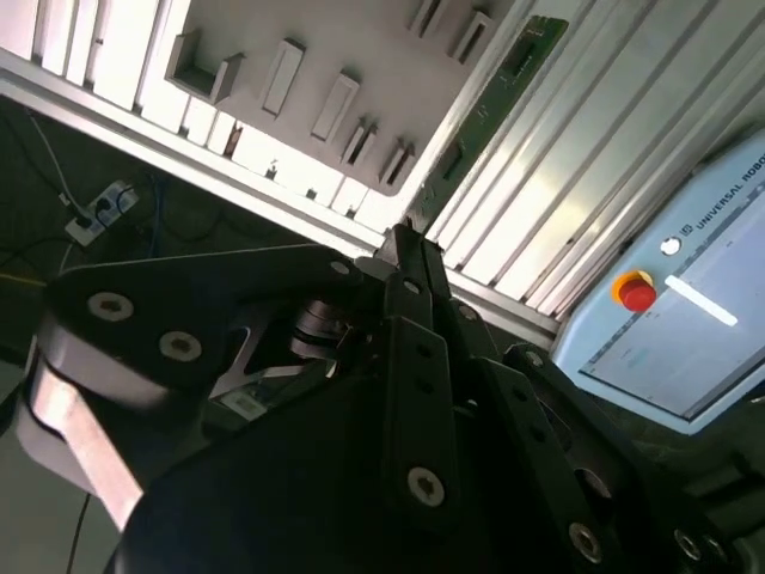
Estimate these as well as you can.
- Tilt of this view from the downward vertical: 32 degrees
